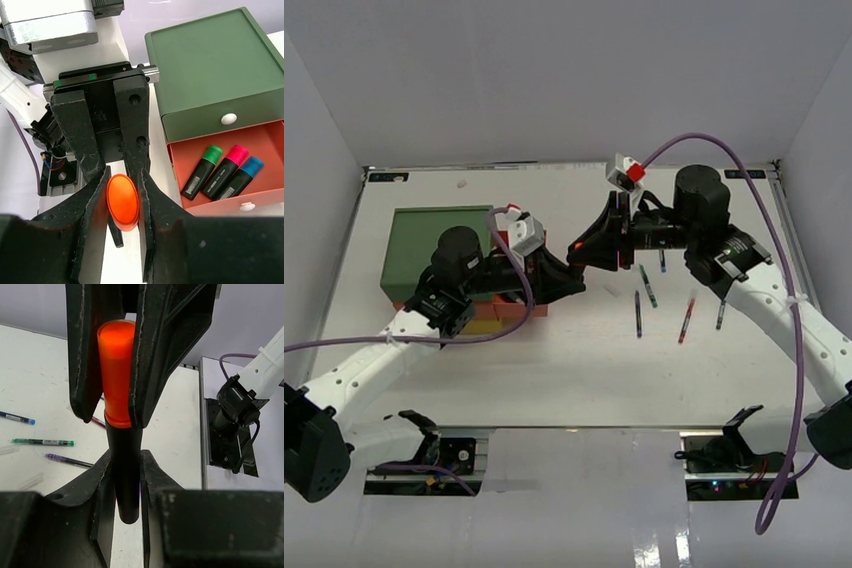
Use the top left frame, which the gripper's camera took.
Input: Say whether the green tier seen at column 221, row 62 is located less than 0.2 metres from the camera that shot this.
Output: No
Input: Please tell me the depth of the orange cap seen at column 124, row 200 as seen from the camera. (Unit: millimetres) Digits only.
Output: 116
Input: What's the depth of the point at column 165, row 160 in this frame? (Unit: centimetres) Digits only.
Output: 53.9
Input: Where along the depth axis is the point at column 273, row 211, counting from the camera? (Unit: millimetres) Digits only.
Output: 437
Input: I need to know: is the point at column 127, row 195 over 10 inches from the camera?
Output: No
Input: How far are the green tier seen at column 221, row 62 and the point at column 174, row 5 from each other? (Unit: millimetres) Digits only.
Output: 388
